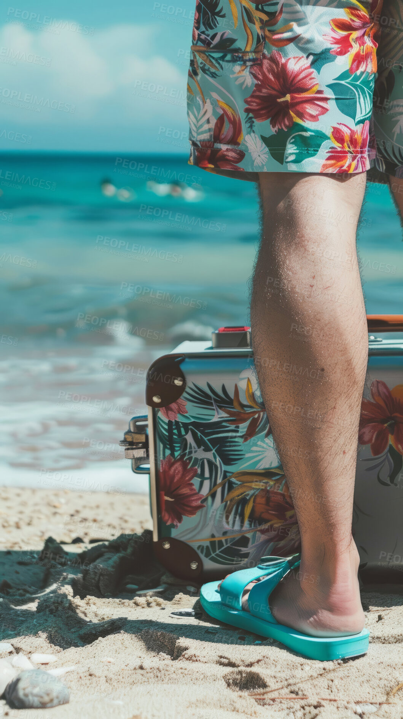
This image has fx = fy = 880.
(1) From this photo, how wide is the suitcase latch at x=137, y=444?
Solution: about 3.6 centimeters
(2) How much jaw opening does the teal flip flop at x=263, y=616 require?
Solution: about 9.3 centimeters
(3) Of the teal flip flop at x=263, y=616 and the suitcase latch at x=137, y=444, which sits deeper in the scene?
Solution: the suitcase latch
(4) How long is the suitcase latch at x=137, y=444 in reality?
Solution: about 7.4 centimeters
